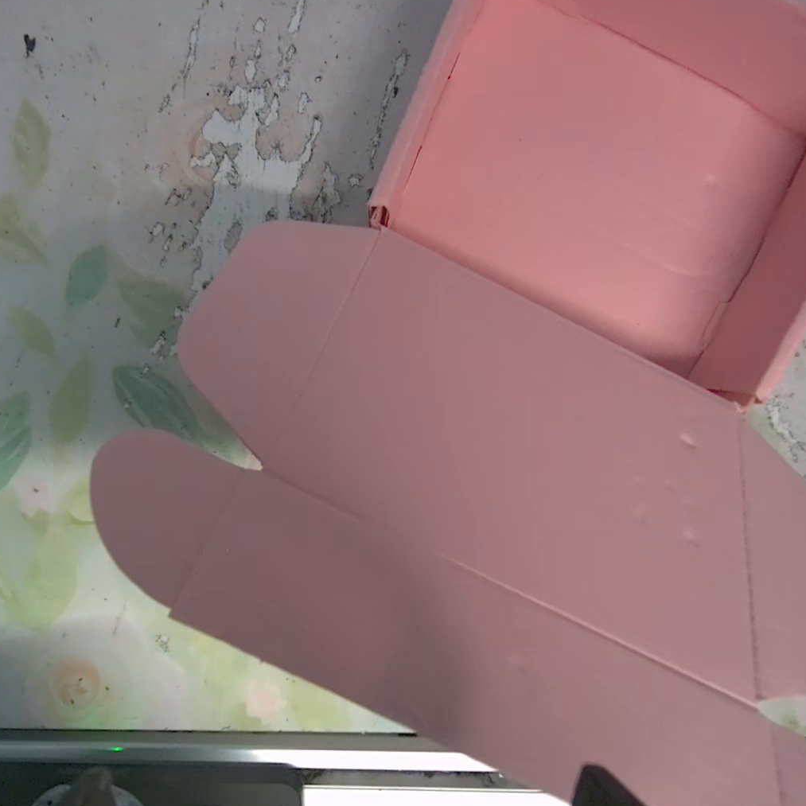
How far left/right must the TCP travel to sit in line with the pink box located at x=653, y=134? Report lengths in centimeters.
13 cm right

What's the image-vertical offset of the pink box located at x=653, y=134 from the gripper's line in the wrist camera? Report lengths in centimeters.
11 cm up

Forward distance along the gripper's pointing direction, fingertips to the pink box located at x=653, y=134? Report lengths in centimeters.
19 cm

